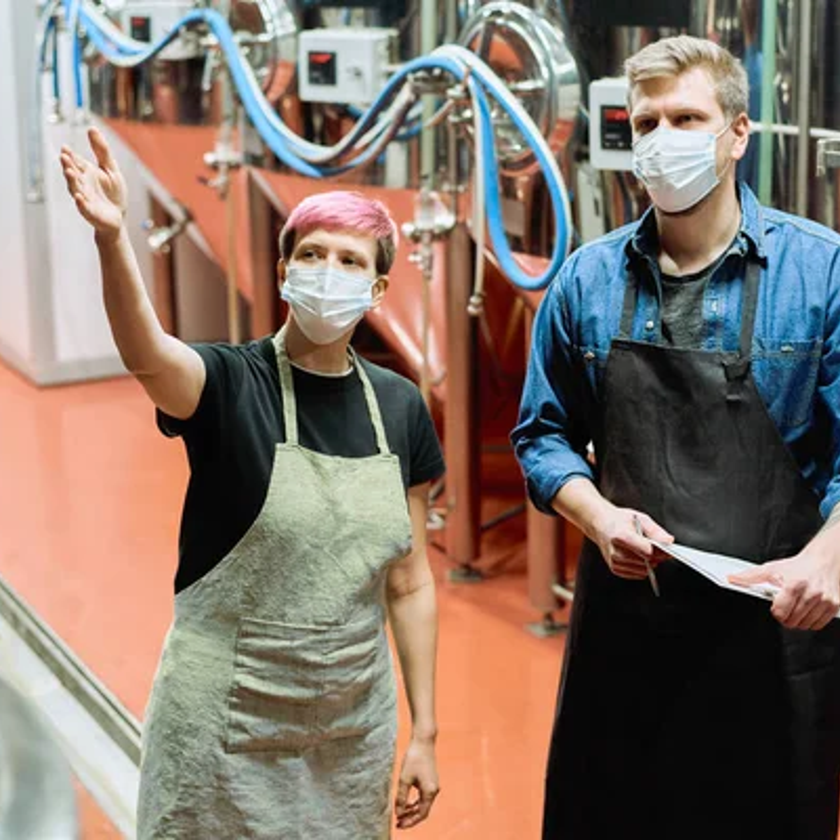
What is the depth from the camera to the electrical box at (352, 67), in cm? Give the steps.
Edges: (297, 67), (391, 67)
Physical size parallel to the image plane ≈ 21.8 cm
Size in pixels = 391 − 297 = 94 px
Focal length ≈ 1660 px
Distance from the camera = focal length × physical size / size in pixels = 1660 × 21.8 / 94 = 385.0 cm
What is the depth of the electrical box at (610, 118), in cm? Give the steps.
Edges: (608, 77), (611, 171)
Physical size parallel to the image plane ≈ 17.3 cm
Size in pixels = √((611 − 608)² + (171 − 77)²) = 94 px
Distance from the camera = focal length × physical size / size in pixels = 1660 × 17.3 / 94 = 305.5 cm
